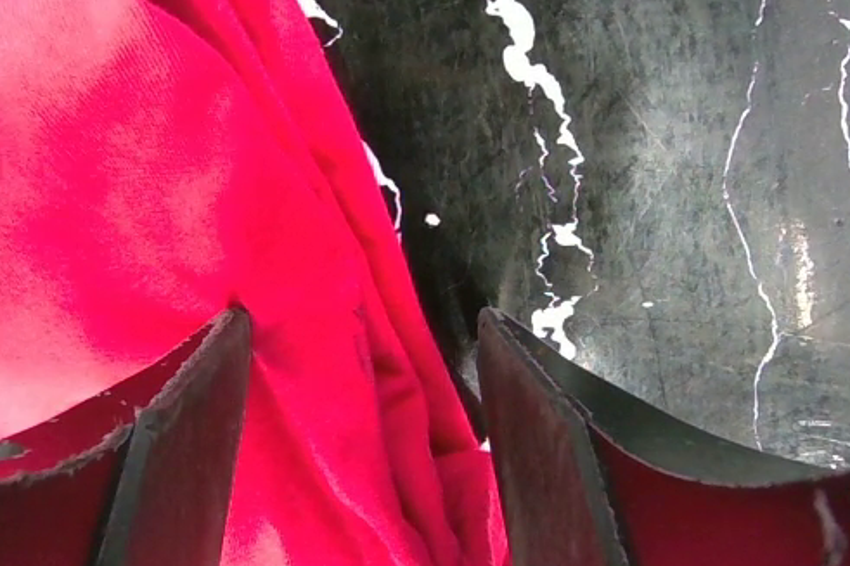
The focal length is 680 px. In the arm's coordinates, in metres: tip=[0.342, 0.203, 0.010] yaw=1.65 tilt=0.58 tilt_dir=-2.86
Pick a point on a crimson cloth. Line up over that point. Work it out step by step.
Crimson cloth: at (85, 144)
Spot straight below the gripper: (358, 327)
Offset right in the image ≈ -0.051 m
Offset up in the image ≈ 0.042 m
Image right, in the arm's axes = (cos(yaw), sin(yaw)) = (cos(1.65), sin(1.65)) = (-0.079, 0.997)
Image up, in the arm's axes = (-sin(yaw), cos(yaw)) = (-0.997, -0.079)
Move = offset right × image right + offset up × image up = -0.051 × (-0.079, 0.997) + 0.042 × (-0.997, -0.079) = (-0.038, -0.054) m
New position = tip + move = (0.342, 0.203) + (-0.038, -0.054) = (0.304, 0.149) m
Length of the move = √((-0.038)² + (-0.054)²) = 0.066 m
Already lined up (within 0.02 m)? 0.066 ≥ 0.02, so no
